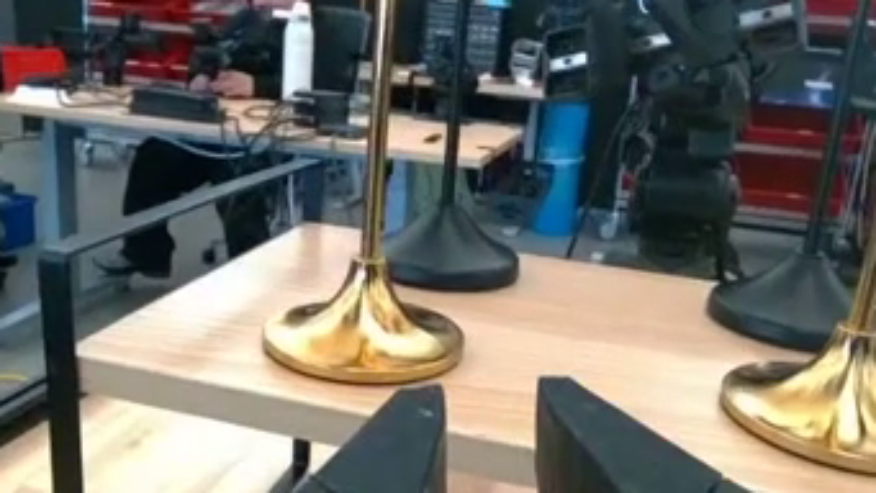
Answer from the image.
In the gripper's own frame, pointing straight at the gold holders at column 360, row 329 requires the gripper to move down.
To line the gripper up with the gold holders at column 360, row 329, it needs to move 3.0 cm left.
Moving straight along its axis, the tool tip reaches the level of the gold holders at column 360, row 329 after 14.8 cm.
